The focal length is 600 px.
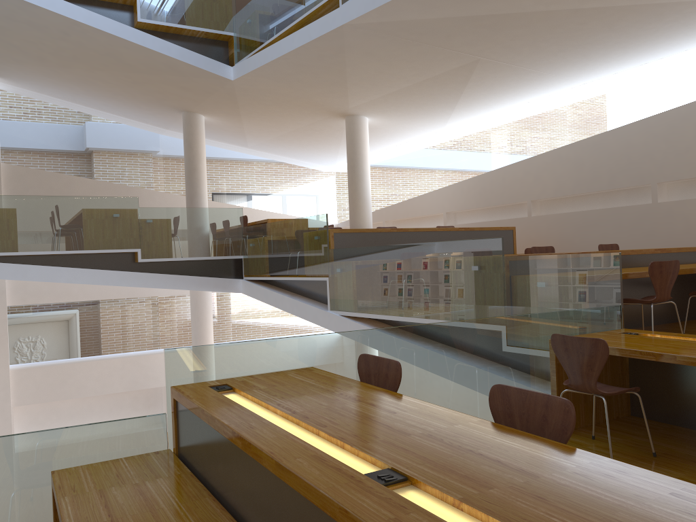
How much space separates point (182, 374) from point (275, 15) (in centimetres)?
681

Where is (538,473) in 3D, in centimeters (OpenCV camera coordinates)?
(49, 55, 156)

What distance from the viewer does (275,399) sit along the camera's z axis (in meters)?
2.52

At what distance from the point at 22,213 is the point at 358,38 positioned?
505cm

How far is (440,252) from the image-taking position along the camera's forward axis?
19.2 feet

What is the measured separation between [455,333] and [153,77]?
332 inches

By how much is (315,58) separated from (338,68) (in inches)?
17.4

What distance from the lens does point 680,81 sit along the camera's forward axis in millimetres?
7740

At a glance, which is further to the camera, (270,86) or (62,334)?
(62,334)

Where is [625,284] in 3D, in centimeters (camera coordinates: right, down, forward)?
(274, 23, 595)

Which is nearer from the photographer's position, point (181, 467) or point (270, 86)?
point (181, 467)

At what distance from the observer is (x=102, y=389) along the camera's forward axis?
41.9ft

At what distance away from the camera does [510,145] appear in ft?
34.0

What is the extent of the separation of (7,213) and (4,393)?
5.37 meters

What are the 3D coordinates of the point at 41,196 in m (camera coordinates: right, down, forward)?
(-4.21, -0.88, 8.29)

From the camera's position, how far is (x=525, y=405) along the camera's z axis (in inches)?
83.1

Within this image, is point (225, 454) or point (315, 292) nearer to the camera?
point (225, 454)

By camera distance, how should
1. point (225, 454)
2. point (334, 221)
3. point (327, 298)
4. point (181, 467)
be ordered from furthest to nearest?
point (334, 221) > point (327, 298) > point (181, 467) > point (225, 454)

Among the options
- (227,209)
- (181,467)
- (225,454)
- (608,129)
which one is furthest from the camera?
(227,209)

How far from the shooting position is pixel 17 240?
813 centimetres

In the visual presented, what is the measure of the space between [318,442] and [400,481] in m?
0.47

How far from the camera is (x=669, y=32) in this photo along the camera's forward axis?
7006mm

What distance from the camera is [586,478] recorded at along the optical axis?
4.94 feet
